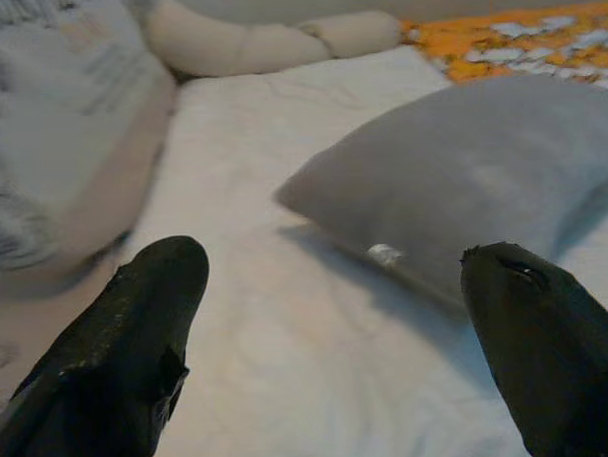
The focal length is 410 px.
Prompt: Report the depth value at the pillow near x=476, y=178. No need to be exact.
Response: 31 centimeters.

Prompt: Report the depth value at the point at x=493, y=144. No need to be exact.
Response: 34 centimeters.

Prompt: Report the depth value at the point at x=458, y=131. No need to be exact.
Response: 36 centimeters.

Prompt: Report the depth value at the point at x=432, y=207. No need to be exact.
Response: 31 centimeters.

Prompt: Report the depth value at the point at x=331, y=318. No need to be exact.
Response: 37 centimeters.

